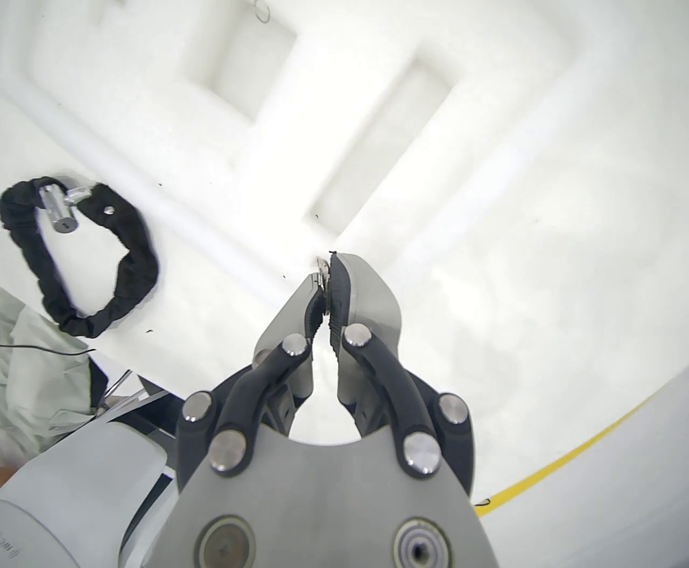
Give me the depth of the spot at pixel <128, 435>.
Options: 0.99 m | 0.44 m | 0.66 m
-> 0.44 m
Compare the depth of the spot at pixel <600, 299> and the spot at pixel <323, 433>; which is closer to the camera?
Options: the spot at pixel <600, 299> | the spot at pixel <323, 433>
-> the spot at pixel <600, 299>
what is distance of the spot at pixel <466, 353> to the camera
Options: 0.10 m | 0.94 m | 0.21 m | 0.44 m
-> 0.21 m
